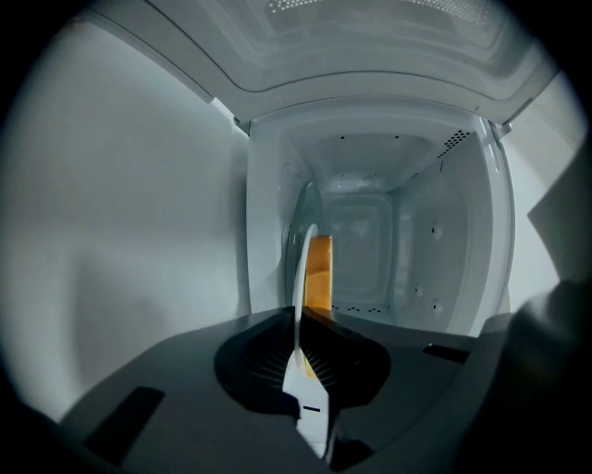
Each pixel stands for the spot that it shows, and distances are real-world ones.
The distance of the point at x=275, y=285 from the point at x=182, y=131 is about 132 millimeters.
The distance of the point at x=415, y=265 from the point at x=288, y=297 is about 249 millimeters.
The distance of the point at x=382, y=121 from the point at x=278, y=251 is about 134 millimeters.
